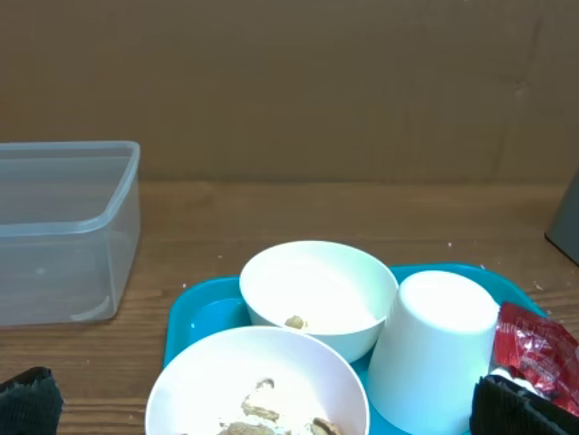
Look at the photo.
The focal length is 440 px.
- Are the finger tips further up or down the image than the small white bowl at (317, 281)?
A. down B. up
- A. down
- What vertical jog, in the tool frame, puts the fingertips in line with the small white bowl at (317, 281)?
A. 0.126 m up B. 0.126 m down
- B. 0.126 m down
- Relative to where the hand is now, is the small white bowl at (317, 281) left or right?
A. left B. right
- B. right
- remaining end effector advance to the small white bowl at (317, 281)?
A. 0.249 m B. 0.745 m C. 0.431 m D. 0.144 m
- A. 0.249 m
